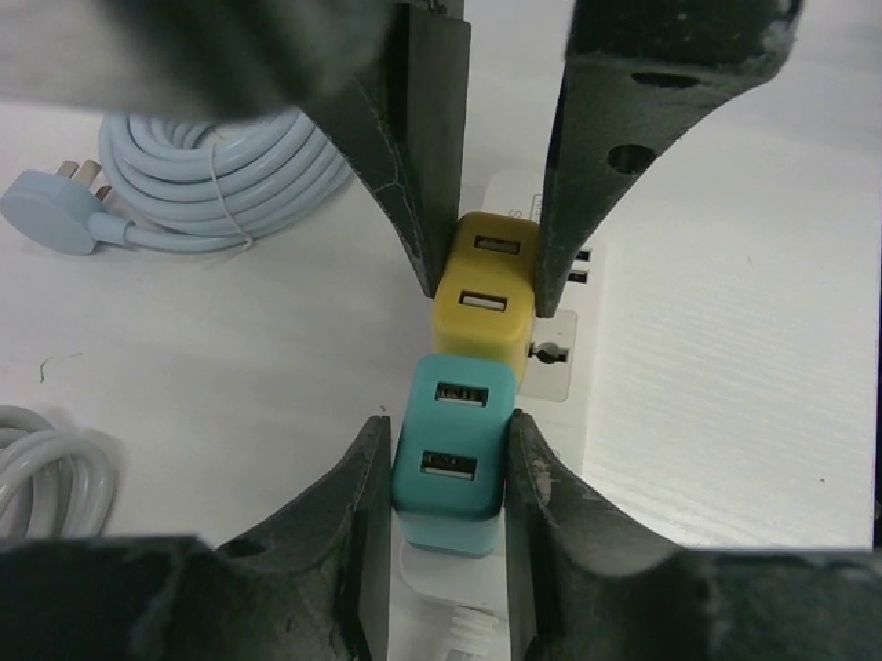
In a swap of the pale blue coil and the teal plug at (x=454, y=455), is the teal plug at (x=454, y=455)'s trip across the image toward the right or left?
Left
Making a two-panel strip of the pale blue coil and the teal plug at (x=454, y=455) arranged as they are in the photo, which panel goes on the right, the pale blue coil or the teal plug at (x=454, y=455)?
The teal plug
If you swept your eyes up from the bottom edge of the picture, which of the pale blue coil or the teal plug at (x=454, y=455) would you come to first?
The teal plug
